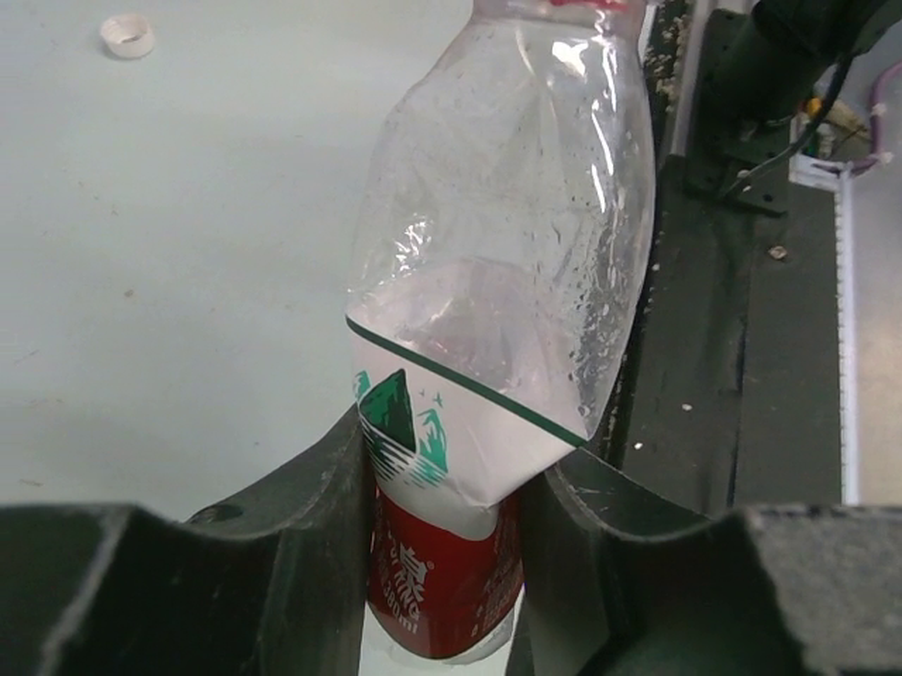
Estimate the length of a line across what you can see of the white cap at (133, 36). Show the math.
True size ≈ 3.6 cm
Edge pixels: (102, 36), (154, 36)
Apparent size = 154 − 102 = 52 px
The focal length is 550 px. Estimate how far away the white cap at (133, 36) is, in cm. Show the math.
Depth = focal length × true size / apparent size = 550 × 3.6 / 52 = 38.1 cm
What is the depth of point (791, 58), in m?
0.343
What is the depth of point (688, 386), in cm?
31.1
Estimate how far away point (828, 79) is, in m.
0.418
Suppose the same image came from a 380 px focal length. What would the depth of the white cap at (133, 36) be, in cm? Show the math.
Depth = focal length × true size / apparent size = 380 × 3.6 / 52 = 26.3 cm
